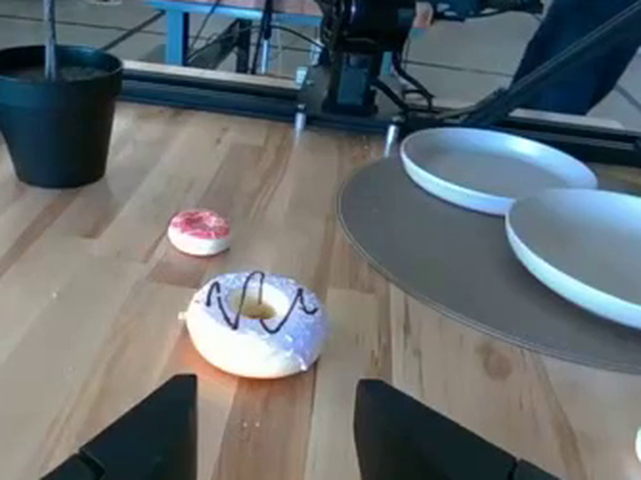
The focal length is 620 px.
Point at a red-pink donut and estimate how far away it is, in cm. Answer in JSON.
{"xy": [198, 232], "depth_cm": 48.8}
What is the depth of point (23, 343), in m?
0.387
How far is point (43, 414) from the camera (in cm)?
33.8
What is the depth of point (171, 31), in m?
1.866
